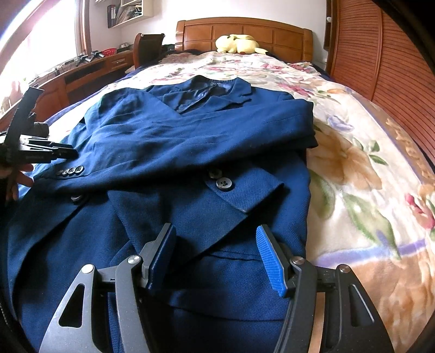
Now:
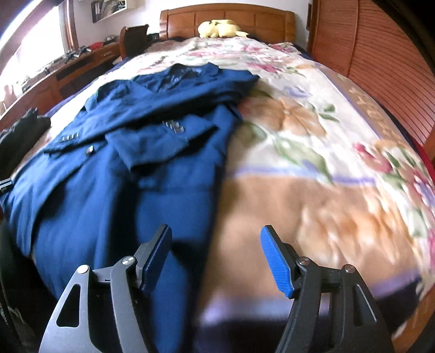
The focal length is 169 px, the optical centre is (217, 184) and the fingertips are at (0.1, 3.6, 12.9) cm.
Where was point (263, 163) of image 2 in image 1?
[344, 243]
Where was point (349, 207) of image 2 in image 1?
[410, 283]
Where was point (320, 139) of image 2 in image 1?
[380, 193]
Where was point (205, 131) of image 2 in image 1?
[270, 194]
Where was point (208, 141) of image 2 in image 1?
[279, 214]
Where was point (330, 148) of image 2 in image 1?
[389, 204]
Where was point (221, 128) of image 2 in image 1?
[293, 191]
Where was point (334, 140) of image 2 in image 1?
[390, 192]
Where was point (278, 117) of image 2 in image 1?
[336, 162]
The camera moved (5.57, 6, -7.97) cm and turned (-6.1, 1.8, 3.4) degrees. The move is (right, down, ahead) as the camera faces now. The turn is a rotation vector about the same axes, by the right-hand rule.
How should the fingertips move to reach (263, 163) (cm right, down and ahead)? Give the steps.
Match in image 1: (344, 243)
Lens distortion: too large to triangulate
Depth by eye ≈ 19.9 cm
Right of the camera ≈ 5.6 cm
Down from the camera ≈ -2.6 cm
From the fingertips = (right, down, depth) − fingertips = (5.6, -2.6, 19.9) − (0.1, 3.6, 12.9) = (5.5, -6.2, 7.0) cm
Between the fingers? no
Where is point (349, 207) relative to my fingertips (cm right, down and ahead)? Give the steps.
Match in image 1: (410, 283)
Lens distortion: too large to triangulate
Depth by eye ≈ 14.7 cm
Right of the camera ≈ 15.1 cm
Down from the camera ≈ 2.7 cm
From the fingertips = (right, down, depth) − fingertips = (15.1, 2.7, 14.7) − (0.1, 3.6, 12.9) = (15.0, -0.9, 1.8) cm
Between the fingers? no
